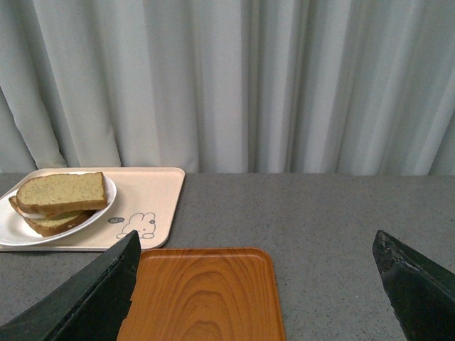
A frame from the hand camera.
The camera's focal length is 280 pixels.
Prompt: Please report the distance between the lens and the orange tray located at <195, 294>. (Unit: millimeters)
Response: 404 mm.

Prompt: Which way should you move, and how far in each direction, so you point directly at the orange tray located at <195, 294> (millimeters)?
Response: Approximately 55 mm left and 282 mm down.

